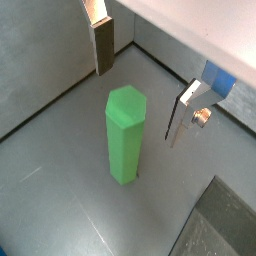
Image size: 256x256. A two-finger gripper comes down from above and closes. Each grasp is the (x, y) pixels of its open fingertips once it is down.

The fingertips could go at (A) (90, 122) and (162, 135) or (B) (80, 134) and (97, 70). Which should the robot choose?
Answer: A

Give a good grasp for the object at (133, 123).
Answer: [[98, 128], [152, 132]]

